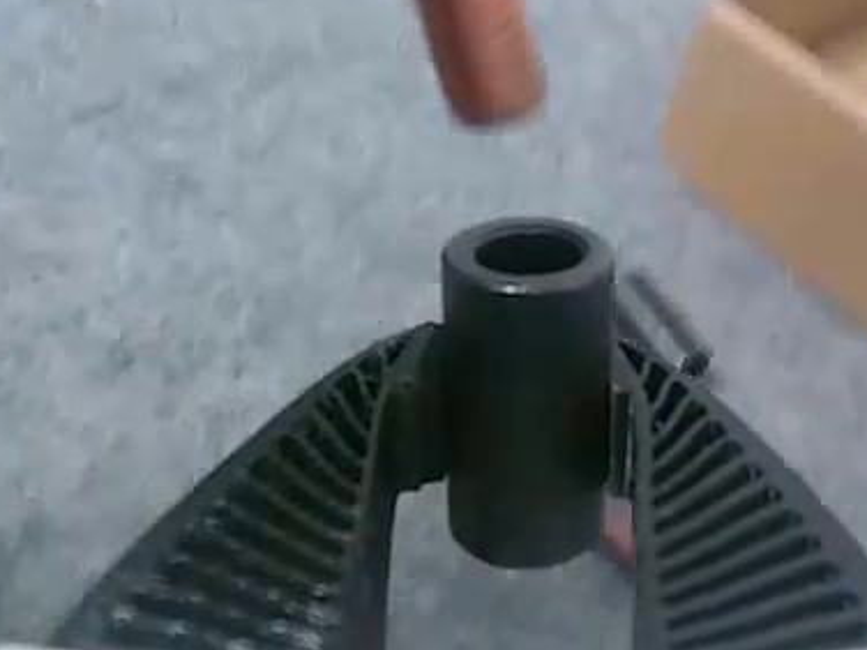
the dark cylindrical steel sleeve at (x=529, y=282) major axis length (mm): 42
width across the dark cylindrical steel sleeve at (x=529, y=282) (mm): 18
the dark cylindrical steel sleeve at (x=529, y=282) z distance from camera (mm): 112
